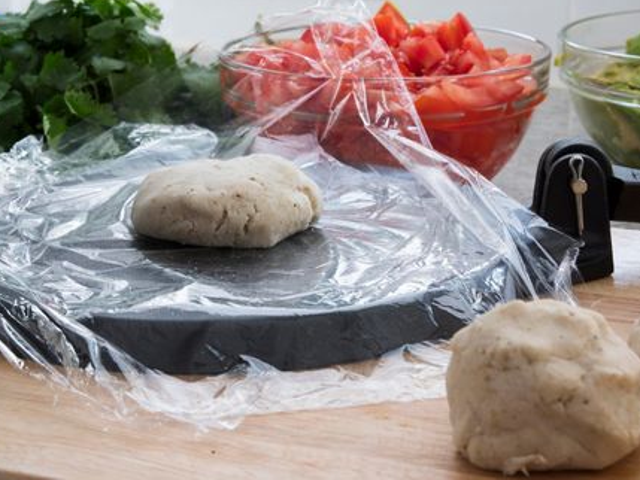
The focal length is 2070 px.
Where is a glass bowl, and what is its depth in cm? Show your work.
Position in the image: (440, 122)
Edges: (226, 93), (533, 111)
Apparent size = sqrt((533 - 226)^2 + (111 - 93)^2) = 308 px
True size: about 13.6 cm
Depth = focal length * true size / apparent size = 2070 * 13.6 / 308 = 91.4 cm
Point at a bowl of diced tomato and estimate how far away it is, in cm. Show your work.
Position in the image: (419, 63)
Edges: (223, 75), (545, 93)
Apparent size = sqrt((545 - 223)^2 + (93 - 75)^2) = 323 px
True size: about 14.3 cm
Depth = focal length * true size / apparent size = 2070 * 14.3 / 323 = 91.6 cm
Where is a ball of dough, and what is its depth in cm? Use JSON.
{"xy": [545, 389], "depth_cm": 66.8}
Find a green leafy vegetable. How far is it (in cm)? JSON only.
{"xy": [70, 73], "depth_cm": 100.9}
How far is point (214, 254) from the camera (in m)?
0.797
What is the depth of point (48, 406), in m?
0.730
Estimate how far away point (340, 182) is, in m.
0.871
